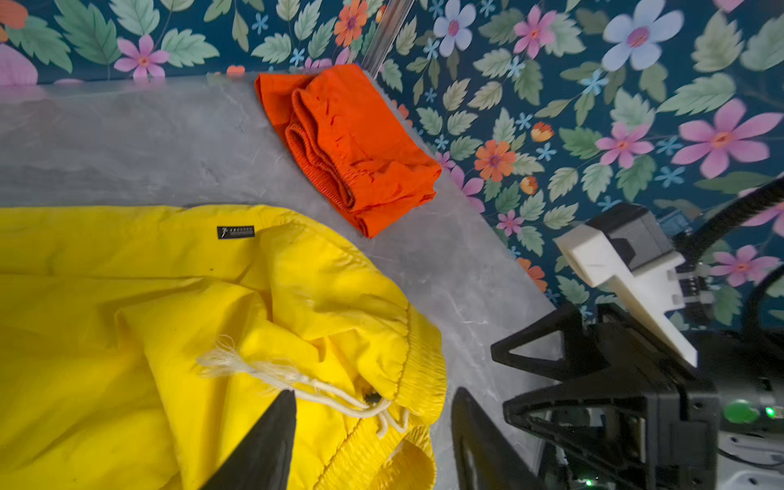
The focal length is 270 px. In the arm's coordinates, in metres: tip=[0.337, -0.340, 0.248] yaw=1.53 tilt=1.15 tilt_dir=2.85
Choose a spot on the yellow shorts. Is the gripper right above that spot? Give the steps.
Yellow shorts: pixel (127, 317)
Where the gripper would land: (259, 438)
Error right in the picture ≈ -0.126 m
Error up in the picture ≈ 0.077 m
Picture right, in the arm's axes = (cos(yaw), sin(yaw)) = (cos(1.53), sin(1.53)) = (0.041, 0.999)
Picture up, in the arm's axes = (-sin(yaw), cos(yaw)) = (-0.999, 0.041)
Move = error right × picture right + error up × picture up = -0.126 × (0.041, 0.999) + 0.077 × (-0.999, 0.041) = (-0.082, -0.123) m
Target = tip + move = (0.337, -0.340) + (-0.082, -0.123) = (0.255, -0.463) m
Distance to move = √((-0.082)² + (-0.123)²) = 0.148 m
Lined up (within 0.02 m)? 0.148 ≥ 0.02, so no
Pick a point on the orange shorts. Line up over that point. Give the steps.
Orange shorts: pixel (352, 140)
Where the gripper would land: (259, 438)
Error right in the picture ≈ 0.055 m
Error up in the picture ≈ 0.402 m
Picture right, in the arm's axes = (cos(yaw), sin(yaw)) = (cos(1.53), sin(1.53)) = (0.041, 0.999)
Picture up, in the arm's axes = (-sin(yaw), cos(yaw)) = (-0.999, 0.041)
Move = error right × picture right + error up × picture up = 0.055 × (0.041, 0.999) + 0.402 × (-0.999, 0.041) = (-0.399, 0.071) m
Target = tip + move = (0.337, -0.340) + (-0.399, 0.071) = (-0.062, -0.269) m
Distance to move = √((-0.399)² + 0.071²) = 0.405 m
Lined up to begin with (within 0.02 m)? 0.405 ≥ 0.02, so no
